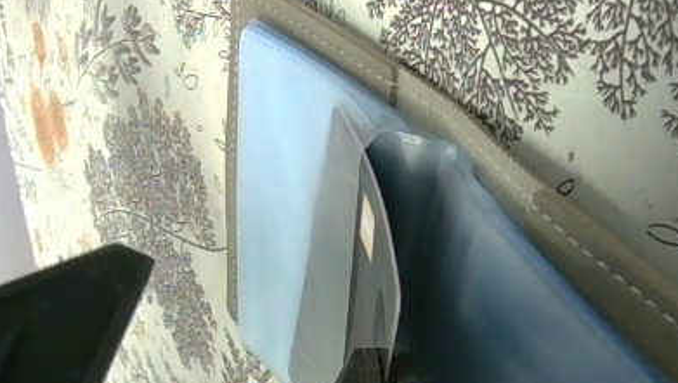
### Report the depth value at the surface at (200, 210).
~0.249m

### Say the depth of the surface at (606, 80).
~0.106m

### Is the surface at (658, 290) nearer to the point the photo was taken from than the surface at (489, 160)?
Yes

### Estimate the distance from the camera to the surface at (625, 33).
~0.102m

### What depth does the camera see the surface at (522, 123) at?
~0.121m

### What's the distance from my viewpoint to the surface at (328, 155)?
~0.166m

